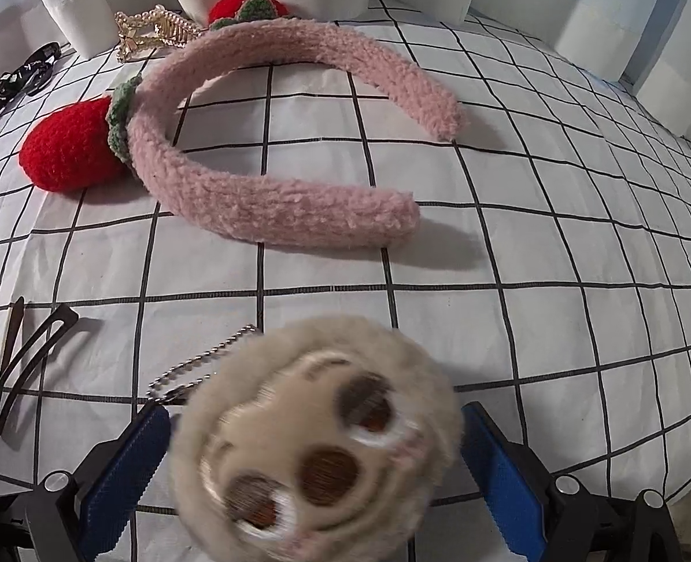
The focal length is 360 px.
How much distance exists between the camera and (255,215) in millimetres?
114

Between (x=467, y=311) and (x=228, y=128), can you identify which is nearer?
(x=467, y=311)

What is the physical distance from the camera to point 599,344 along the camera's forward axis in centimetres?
12.6

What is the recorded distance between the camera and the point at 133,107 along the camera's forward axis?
12.0 cm

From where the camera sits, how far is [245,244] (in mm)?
131

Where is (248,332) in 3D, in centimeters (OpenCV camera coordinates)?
(-3.3, 1.7, 11.7)

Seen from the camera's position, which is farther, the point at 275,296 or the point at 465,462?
the point at 275,296

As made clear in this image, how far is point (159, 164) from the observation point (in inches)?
4.42

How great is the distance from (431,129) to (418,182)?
3.6 cm

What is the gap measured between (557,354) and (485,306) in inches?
1.49

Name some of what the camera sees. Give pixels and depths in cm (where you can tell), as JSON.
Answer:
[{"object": "motion-blurred beige plush face charm", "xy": [313, 459], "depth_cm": 6.6}, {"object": "ball chain", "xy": [203, 361]}]

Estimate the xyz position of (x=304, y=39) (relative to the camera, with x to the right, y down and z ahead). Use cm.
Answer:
(-2.0, -13.9, 16.9)

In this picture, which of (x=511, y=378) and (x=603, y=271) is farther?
(x=603, y=271)

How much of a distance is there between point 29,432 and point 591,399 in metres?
0.23

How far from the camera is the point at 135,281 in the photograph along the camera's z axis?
4.74 inches

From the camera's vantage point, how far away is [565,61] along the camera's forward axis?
246 millimetres

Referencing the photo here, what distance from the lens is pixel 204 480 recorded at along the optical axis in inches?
2.46

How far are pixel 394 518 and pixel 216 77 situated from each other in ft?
0.75
